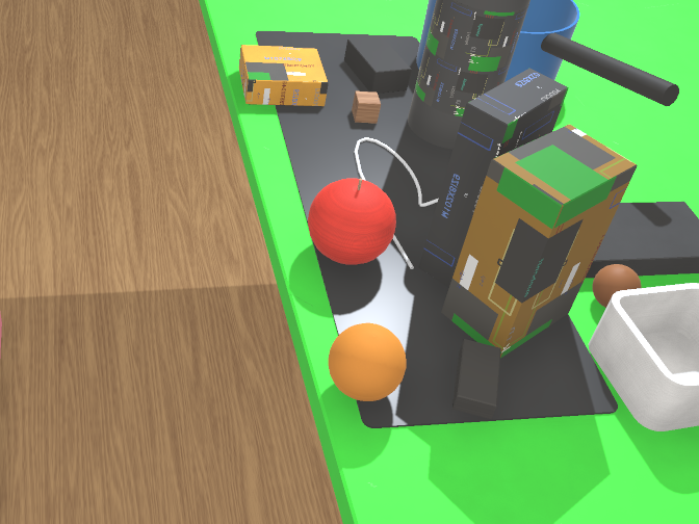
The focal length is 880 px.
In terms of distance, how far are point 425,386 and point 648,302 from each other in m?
0.202

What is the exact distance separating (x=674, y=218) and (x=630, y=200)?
0.062m

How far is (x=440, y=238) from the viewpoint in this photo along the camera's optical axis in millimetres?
740

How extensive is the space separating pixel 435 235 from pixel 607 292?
155 millimetres

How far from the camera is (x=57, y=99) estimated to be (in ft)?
7.923

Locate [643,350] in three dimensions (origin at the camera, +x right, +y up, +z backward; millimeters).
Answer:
(220, -67, -668)

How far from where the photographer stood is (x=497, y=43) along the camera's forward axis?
850 mm

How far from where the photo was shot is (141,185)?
7.178 feet

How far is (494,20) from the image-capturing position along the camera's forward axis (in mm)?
832

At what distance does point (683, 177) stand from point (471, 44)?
0.292 meters

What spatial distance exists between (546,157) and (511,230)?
0.059 metres

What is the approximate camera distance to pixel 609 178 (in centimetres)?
63.8

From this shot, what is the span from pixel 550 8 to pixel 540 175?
1.669ft

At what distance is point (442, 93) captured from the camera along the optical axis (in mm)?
889

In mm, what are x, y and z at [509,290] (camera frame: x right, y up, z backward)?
(120, -22, -667)

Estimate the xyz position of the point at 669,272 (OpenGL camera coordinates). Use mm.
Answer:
(295, -10, -825)

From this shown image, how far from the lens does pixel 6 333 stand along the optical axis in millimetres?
1756

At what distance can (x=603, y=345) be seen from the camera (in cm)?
71.4
